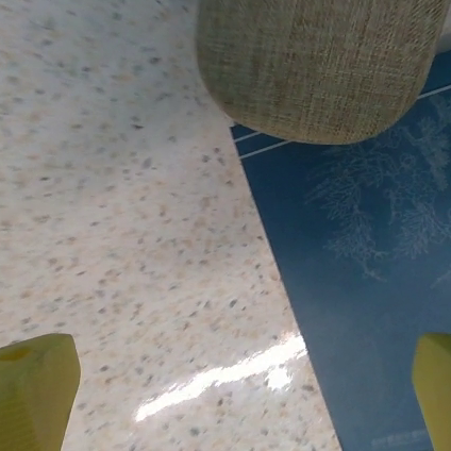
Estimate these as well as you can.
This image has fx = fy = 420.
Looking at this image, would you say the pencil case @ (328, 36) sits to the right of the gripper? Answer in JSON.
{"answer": true}
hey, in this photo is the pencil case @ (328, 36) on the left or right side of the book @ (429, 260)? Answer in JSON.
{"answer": "left"}
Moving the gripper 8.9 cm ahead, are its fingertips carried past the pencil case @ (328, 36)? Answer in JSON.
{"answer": true}
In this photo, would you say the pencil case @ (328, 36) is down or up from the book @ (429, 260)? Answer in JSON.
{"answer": "up"}
